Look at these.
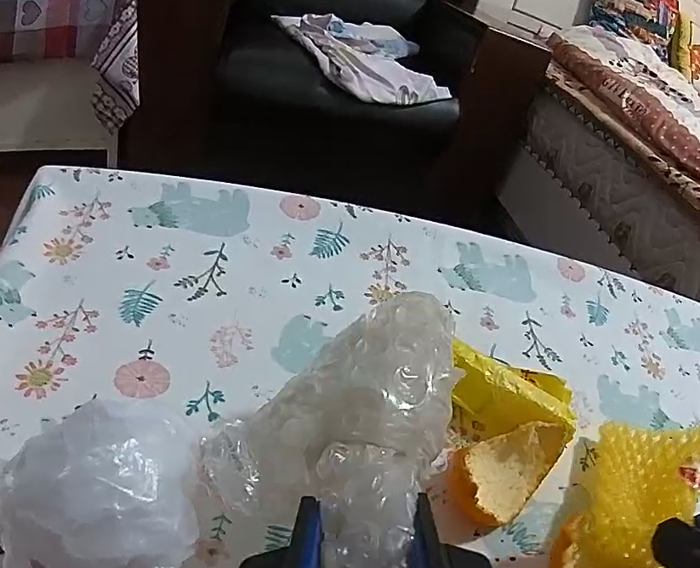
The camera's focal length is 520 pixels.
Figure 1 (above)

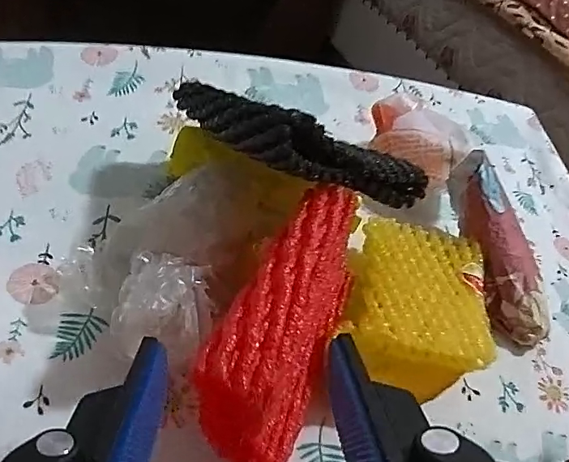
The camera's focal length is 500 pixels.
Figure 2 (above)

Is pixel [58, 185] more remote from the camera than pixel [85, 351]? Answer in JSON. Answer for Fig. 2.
{"answer": true}

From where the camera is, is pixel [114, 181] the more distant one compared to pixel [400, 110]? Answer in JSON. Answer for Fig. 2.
{"answer": false}

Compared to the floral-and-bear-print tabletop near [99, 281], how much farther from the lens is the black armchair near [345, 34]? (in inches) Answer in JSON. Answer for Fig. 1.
{"answer_in": 37.0}

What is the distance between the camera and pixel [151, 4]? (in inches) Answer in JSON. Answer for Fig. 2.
{"answer_in": 40.2}

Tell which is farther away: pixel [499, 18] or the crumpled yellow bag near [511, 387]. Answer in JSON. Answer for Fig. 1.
{"answer": "pixel [499, 18]"}

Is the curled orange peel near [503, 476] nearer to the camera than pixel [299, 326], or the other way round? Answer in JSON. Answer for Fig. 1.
{"answer": "curled orange peel near [503, 476]"}

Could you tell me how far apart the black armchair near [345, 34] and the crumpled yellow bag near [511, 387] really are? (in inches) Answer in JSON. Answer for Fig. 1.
{"answer_in": 45.9}

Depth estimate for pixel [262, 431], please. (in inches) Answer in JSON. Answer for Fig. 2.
{"answer_in": 5.4}

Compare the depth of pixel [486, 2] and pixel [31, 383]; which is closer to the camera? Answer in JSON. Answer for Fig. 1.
{"answer": "pixel [31, 383]"}

